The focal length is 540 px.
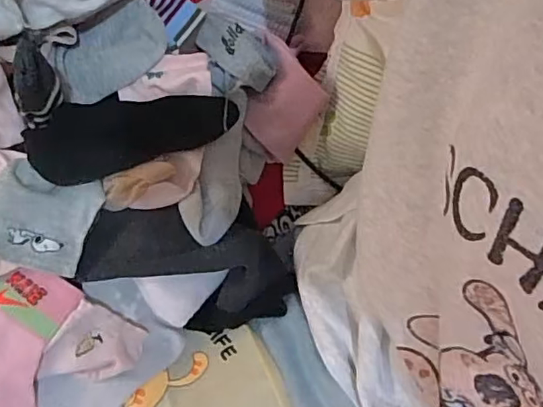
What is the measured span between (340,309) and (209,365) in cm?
11.8

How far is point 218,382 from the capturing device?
441 millimetres

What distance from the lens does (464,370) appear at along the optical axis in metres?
0.28

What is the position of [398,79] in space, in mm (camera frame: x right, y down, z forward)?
(64, -65, 279)

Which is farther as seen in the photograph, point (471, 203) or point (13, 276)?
point (13, 276)

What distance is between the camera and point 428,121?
28.5 centimetres

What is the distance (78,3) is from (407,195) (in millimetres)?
324

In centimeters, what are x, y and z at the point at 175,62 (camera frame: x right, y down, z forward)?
(-9.5, -13.9, 50.8)

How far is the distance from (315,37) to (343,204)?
7.92 inches

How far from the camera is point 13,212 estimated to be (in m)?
0.41

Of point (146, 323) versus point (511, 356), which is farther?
point (146, 323)

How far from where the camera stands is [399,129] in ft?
0.96

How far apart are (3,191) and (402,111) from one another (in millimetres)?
302

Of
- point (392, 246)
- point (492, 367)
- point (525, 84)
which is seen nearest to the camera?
point (525, 84)

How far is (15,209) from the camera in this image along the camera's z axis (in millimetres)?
408

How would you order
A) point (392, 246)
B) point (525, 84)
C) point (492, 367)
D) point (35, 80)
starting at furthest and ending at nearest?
1. point (35, 80)
2. point (392, 246)
3. point (492, 367)
4. point (525, 84)

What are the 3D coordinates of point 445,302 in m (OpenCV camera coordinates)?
(0.098, 0.055, 0.324)

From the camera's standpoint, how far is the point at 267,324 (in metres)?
0.45

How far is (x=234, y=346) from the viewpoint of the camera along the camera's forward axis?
45.6 cm

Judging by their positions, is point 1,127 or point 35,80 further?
point 1,127

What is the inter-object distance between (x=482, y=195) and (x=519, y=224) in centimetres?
1.9

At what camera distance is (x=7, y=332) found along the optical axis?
0.42 metres

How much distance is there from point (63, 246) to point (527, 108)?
13.80 inches
